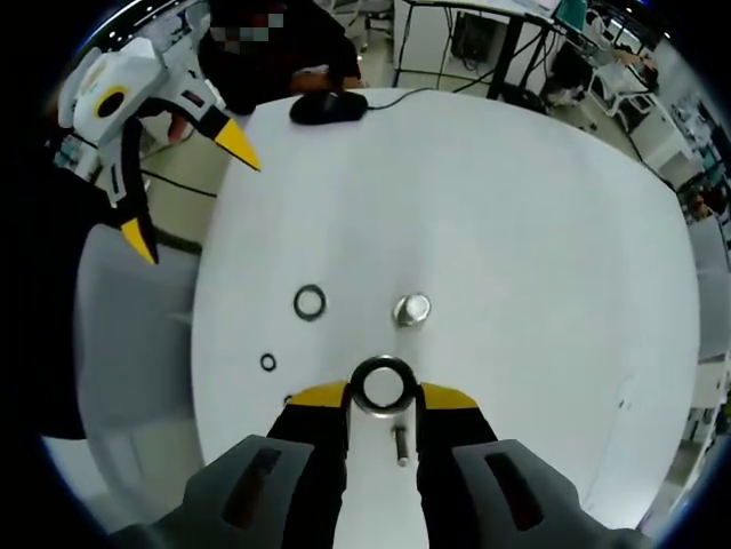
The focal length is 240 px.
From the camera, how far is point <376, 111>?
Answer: 0.28 m
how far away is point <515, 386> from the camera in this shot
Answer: 0.20 m
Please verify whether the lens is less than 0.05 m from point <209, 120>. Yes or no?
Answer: no
